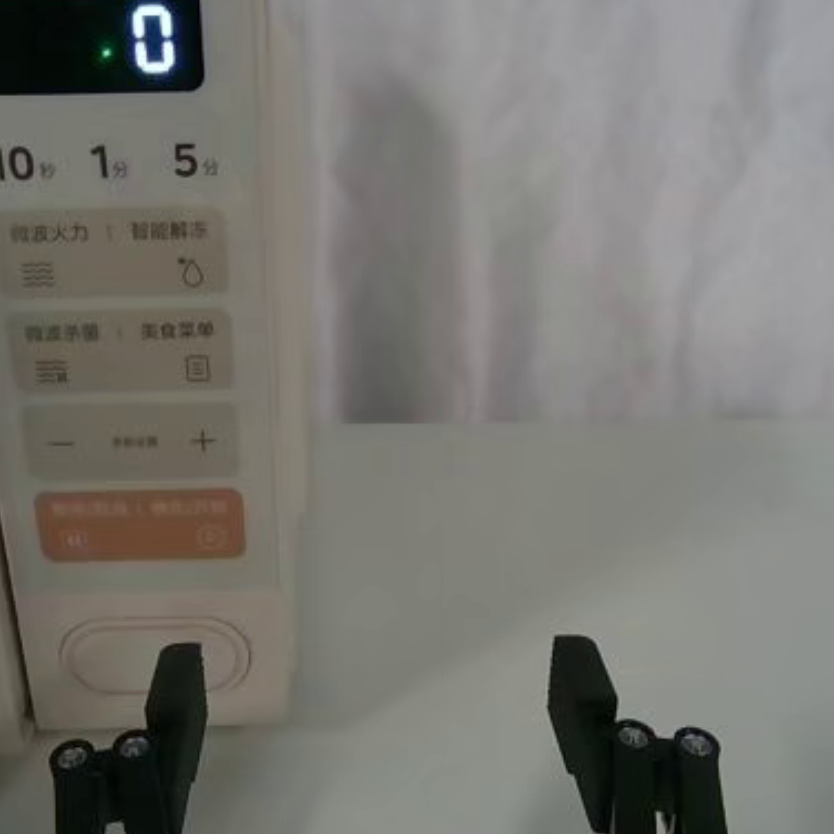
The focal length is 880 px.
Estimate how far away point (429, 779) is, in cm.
27.5
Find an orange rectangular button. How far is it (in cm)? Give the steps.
Location: (147, 524)
Edges: (39, 527), (243, 523)
Size in the image = √((243 - 39)² + (527 - 523)²) = 204 px
True size ≈ 5.8 cm
Distance = focal length × true size / size in the image = 880 × 5.8 / 204 = 25.0 cm
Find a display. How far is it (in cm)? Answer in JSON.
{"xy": [112, 36], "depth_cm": 20.2}
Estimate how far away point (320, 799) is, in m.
0.27
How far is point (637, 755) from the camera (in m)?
0.14
